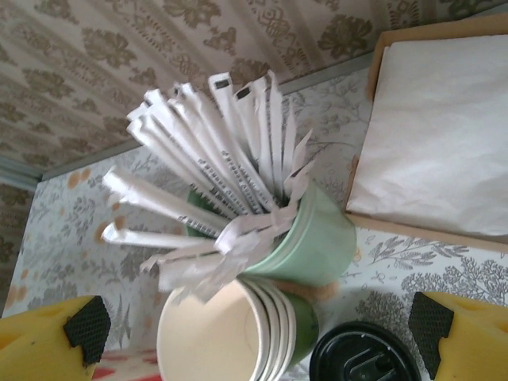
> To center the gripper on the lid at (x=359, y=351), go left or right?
Right, as far as I can tell.
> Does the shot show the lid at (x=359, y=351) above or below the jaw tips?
In the shot, the lid at (x=359, y=351) is below the jaw tips.
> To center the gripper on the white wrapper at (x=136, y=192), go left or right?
Left, as far as I can tell.
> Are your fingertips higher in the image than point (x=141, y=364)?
Yes.
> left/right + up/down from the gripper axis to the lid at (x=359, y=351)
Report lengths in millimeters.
You'd move 93 mm right and 178 mm down.
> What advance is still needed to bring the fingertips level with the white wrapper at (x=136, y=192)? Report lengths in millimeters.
115 mm forward.
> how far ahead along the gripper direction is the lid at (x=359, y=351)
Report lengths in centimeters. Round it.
12 cm ahead.
